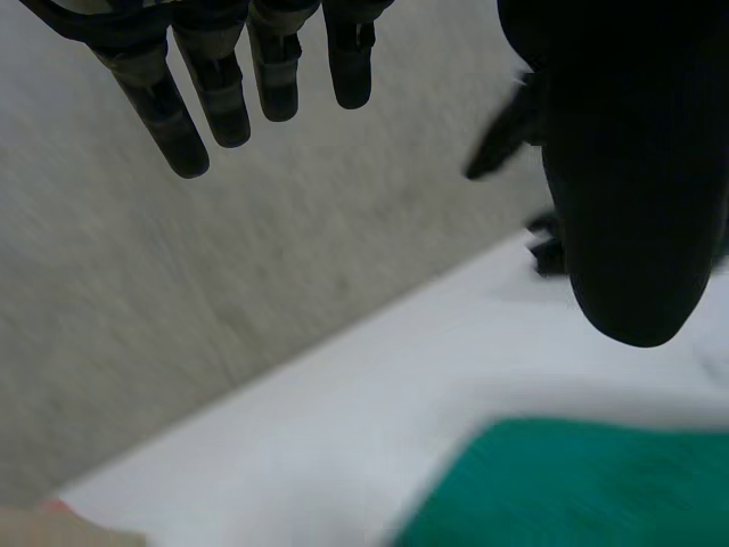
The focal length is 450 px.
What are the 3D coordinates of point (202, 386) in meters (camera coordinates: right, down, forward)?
(-0.233, 0.156, 0.637)

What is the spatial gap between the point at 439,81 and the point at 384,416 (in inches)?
26.07

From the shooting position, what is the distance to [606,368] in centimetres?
36.8

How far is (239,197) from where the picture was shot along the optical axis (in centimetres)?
66.0

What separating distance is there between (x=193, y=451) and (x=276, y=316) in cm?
23.4

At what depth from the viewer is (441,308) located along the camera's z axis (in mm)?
665

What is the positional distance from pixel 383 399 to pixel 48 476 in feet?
1.432

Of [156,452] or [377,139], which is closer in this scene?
[156,452]

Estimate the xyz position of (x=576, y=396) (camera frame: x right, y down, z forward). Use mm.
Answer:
(166, 93, 348)

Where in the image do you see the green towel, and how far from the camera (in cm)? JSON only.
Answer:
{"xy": [580, 483], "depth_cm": 25.8}

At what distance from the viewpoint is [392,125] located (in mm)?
790

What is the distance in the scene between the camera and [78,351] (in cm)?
56.2

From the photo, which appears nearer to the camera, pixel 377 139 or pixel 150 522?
pixel 150 522

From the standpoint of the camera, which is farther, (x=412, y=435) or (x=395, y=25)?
(x=395, y=25)

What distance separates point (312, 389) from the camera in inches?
22.03

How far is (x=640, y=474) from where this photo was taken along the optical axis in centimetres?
24.8

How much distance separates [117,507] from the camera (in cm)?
45.6

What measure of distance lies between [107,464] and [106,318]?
19.1 centimetres
